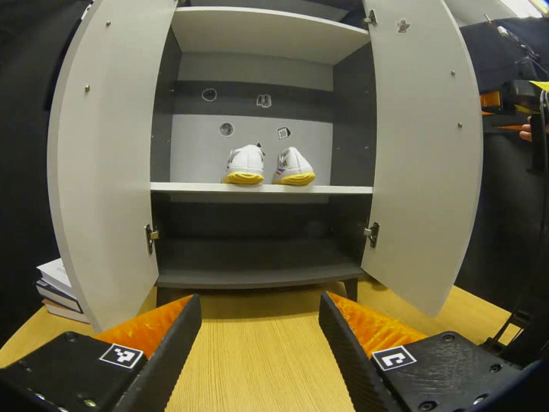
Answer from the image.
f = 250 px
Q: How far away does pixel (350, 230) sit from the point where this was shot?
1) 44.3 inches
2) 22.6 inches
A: 2
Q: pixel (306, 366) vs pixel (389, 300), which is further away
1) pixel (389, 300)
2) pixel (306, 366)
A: 1
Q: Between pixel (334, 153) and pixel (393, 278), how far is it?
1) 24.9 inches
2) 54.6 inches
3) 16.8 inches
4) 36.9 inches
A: 3
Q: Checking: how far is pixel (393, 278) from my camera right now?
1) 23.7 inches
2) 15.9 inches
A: 2
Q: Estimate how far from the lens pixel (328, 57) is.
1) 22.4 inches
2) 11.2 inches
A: 1
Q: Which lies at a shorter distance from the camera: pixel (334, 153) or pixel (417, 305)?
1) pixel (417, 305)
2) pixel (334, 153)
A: 1
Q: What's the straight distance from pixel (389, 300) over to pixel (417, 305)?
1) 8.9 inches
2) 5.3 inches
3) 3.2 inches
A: 1
